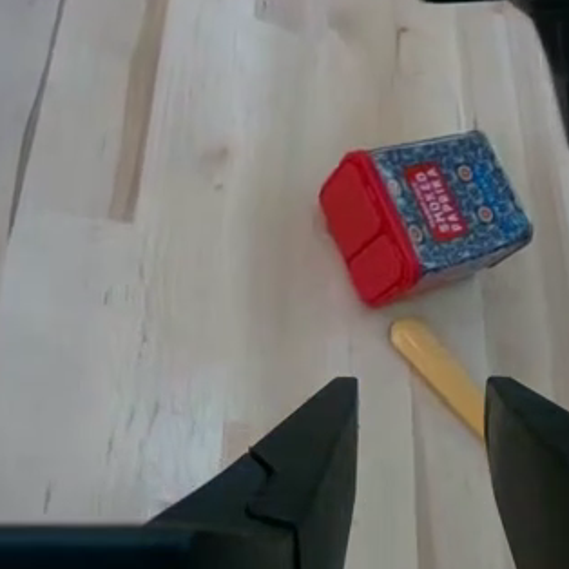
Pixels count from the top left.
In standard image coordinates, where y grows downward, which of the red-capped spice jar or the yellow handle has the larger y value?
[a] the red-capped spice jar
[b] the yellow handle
b
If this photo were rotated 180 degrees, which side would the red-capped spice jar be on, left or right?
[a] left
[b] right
a
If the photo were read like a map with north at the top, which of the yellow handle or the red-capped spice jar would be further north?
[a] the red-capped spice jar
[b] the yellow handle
a
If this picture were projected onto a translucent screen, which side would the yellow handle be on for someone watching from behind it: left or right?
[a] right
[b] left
b
